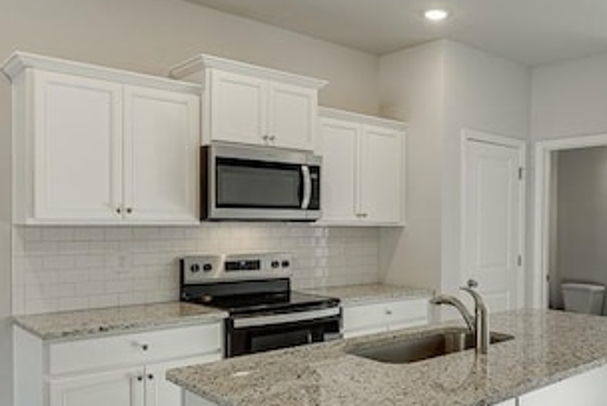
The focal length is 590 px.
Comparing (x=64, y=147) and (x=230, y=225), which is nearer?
(x=64, y=147)

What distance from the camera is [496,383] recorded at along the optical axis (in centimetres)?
176

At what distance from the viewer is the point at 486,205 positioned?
4.57 metres

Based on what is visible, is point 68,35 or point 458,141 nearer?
point 68,35

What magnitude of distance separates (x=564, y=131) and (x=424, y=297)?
1855 mm

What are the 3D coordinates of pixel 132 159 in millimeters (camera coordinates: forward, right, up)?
(3331, -861, 224)

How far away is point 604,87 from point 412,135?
5.10 feet

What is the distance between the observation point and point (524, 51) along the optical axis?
4.45 metres

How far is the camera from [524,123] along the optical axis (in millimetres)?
4846

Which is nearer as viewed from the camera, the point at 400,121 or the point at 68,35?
the point at 68,35

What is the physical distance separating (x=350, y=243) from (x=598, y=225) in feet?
10.7

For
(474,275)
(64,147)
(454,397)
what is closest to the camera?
(454,397)

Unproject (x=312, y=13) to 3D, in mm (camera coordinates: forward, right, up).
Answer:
(3926, 85, 1220)

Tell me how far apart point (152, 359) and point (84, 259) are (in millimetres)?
742

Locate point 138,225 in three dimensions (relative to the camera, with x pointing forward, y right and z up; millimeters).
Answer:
(3381, -850, -124)

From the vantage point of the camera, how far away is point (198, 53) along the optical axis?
13.0 ft

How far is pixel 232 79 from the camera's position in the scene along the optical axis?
3.59 meters

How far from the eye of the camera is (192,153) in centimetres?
354

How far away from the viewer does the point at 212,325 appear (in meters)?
3.25

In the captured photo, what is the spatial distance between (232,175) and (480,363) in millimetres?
1975

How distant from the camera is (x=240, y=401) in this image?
1.65m

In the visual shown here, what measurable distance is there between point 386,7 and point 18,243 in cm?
245

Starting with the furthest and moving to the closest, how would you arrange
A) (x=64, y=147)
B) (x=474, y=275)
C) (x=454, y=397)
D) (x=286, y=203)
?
(x=474, y=275) → (x=286, y=203) → (x=64, y=147) → (x=454, y=397)
